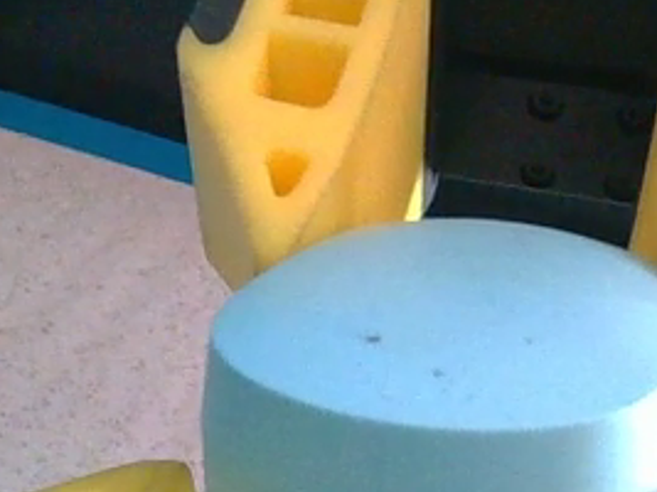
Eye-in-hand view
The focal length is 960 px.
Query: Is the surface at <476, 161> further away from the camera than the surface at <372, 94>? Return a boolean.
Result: True
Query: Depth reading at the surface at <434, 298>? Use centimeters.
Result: 7.8
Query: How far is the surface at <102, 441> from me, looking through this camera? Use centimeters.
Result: 54.5
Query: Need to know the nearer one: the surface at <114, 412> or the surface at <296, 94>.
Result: surface at <296, 94>
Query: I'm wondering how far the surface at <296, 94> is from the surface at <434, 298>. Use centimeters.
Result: 5.0
